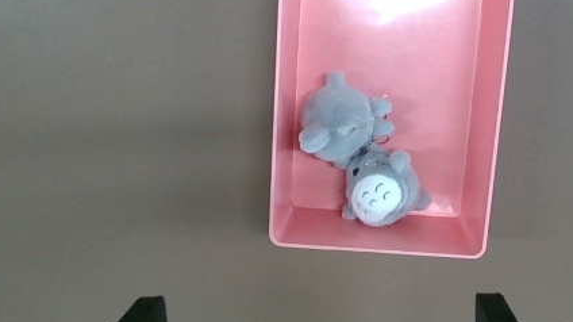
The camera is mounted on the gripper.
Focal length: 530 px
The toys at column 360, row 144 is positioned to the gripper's right.
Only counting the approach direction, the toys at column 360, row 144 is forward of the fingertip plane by 44.5 cm.
